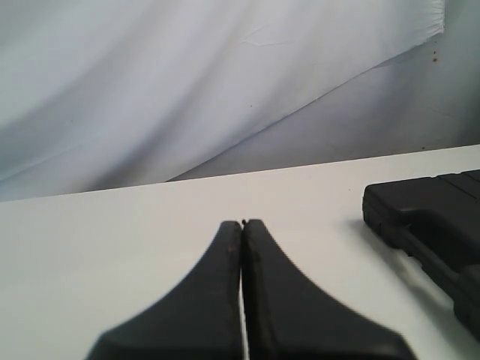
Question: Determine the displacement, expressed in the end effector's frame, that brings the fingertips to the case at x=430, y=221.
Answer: Right 22.4 centimeters, down 14.6 centimeters, forward 28.6 centimeters.

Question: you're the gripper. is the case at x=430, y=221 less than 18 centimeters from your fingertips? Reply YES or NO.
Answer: NO.

